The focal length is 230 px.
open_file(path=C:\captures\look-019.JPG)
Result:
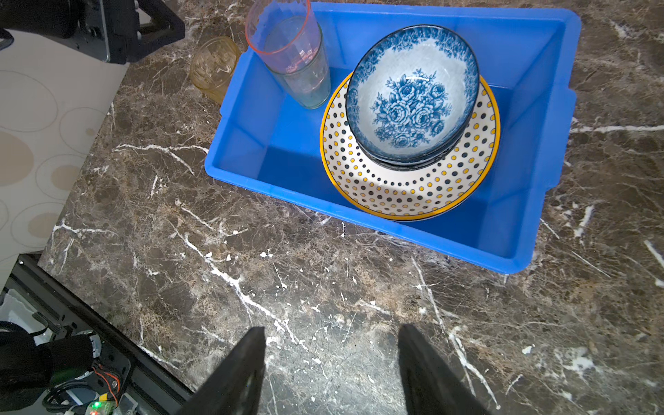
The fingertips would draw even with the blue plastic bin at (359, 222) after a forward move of 14.2 centimetres.
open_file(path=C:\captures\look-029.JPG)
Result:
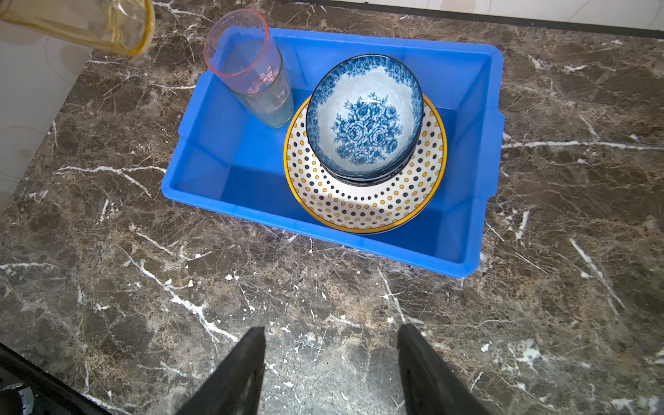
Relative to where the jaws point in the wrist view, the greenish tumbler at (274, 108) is 5.4 centimetres up.
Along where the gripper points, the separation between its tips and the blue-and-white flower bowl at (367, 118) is 23.1 centimetres.
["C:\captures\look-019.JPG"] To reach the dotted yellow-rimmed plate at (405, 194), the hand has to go right.
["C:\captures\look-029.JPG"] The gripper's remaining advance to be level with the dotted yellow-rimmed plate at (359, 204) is 21.3 centimetres.
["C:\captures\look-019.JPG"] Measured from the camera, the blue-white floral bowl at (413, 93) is 25.6 centimetres away.
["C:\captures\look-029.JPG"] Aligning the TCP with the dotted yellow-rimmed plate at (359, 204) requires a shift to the right.
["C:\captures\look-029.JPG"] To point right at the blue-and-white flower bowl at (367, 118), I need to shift 4.5 centimetres to the right and 5.0 centimetres up.
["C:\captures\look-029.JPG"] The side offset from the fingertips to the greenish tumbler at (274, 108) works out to 7.9 centimetres to the left.
